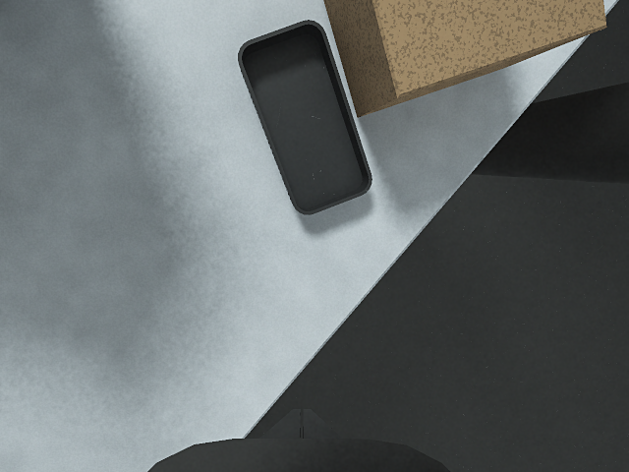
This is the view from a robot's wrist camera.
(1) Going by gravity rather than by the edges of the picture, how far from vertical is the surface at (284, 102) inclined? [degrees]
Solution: 90°
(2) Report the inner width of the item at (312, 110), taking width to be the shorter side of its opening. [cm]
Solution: 3 cm
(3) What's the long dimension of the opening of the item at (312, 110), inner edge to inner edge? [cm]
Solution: 7 cm
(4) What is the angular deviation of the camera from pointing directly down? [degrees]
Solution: 14°
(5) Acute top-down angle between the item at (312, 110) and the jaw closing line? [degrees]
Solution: 68°
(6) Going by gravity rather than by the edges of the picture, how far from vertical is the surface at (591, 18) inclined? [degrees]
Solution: 90°
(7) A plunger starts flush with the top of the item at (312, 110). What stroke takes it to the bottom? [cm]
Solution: 1 cm
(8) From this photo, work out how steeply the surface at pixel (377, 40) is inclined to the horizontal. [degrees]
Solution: 89°
